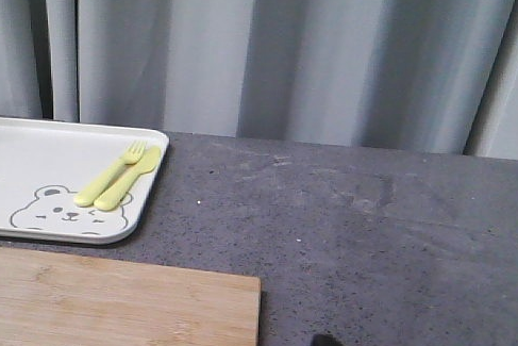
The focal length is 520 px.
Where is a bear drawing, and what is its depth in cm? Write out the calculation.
Position in the image: (51, 212)
Edges: (27, 205), (123, 215)
Size in pixels = sqrt((123 - 27)**2 + (215 - 205)**2) = 97 px
Physical size ~ 10.0 cm
Distance from the camera = focal length * physical size / size in pixels = 520 * 10.0 / 97 = 53.6 cm
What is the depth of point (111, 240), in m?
0.48
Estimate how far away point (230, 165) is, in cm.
63.9
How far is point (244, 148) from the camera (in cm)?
68.3
